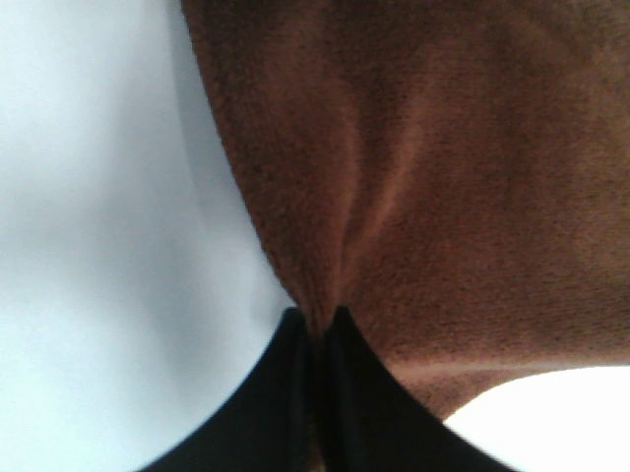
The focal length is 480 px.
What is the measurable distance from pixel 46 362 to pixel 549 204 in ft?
0.523

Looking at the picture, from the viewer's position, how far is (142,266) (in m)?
0.136

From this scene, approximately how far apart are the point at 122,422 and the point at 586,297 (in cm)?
15.3

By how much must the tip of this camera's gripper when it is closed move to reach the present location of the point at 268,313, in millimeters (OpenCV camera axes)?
(-14, -1, 29)

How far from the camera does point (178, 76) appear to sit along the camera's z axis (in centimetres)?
12.1

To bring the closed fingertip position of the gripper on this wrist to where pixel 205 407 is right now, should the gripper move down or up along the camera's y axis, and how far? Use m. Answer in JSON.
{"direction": "down", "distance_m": 0.031}

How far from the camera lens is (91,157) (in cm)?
12.3

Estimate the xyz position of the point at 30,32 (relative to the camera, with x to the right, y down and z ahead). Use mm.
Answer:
(-64, -41, 111)

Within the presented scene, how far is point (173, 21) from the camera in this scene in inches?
4.58

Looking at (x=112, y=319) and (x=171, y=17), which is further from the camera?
(x=112, y=319)

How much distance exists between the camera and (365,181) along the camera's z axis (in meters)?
0.137

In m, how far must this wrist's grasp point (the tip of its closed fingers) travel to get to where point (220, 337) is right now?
0.041

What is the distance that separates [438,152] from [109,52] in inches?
3.65

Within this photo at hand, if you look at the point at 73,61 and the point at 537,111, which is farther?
the point at 537,111

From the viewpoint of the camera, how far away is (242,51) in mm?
125

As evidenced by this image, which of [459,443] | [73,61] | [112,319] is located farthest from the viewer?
[112,319]

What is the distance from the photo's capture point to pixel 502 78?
0.148 metres

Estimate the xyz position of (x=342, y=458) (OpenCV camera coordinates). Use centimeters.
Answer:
(0.4, 3.6, 7.2)

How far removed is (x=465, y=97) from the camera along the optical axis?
0.476ft

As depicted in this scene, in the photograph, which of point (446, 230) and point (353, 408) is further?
point (446, 230)

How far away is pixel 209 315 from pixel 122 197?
43 mm

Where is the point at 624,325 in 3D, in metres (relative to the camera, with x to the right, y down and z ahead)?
(0.102, 0.037, 0.161)

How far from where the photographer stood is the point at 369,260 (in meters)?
0.142

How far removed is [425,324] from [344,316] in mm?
44

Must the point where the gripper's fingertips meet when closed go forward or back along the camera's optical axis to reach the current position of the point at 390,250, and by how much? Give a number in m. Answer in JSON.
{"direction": "forward", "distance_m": 0.023}

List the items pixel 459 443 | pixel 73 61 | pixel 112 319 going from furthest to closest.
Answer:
1. pixel 112 319
2. pixel 73 61
3. pixel 459 443

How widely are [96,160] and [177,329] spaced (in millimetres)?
55
